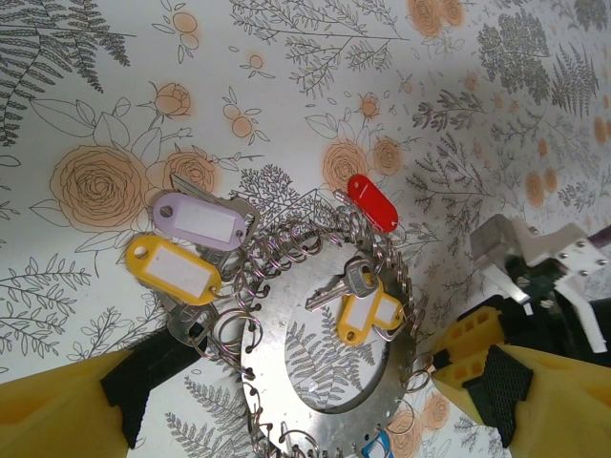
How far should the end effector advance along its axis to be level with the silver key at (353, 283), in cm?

approx. 13.3 cm

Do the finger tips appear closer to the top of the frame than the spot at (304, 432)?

yes

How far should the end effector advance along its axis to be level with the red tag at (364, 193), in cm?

approx. 17.1 cm

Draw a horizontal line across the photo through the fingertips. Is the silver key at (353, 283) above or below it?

above

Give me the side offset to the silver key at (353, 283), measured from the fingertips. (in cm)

right: 2.7 cm

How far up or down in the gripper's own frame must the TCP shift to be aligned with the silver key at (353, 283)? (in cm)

down: 6.5 cm

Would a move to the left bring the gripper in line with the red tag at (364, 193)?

no

